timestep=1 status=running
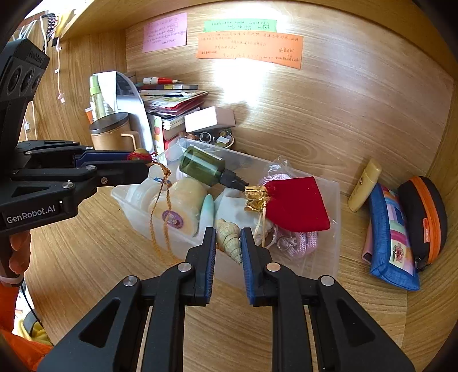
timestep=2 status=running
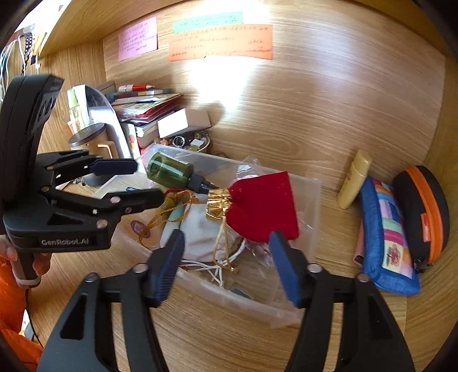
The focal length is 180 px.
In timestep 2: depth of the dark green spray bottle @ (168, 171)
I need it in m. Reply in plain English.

The z-distance from the camera to the dark green spray bottle @ (168, 171) is 0.211 meters.

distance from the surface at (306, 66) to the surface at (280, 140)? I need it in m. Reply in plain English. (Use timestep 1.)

Going straight from the surface at (306, 66) to the surface at (280, 140) covers 0.154 meters.

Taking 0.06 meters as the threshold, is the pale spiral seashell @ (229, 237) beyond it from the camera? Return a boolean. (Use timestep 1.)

true

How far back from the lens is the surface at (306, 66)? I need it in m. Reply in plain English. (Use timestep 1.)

The estimated depth of the surface at (306, 66) from the camera is 0.219 meters.

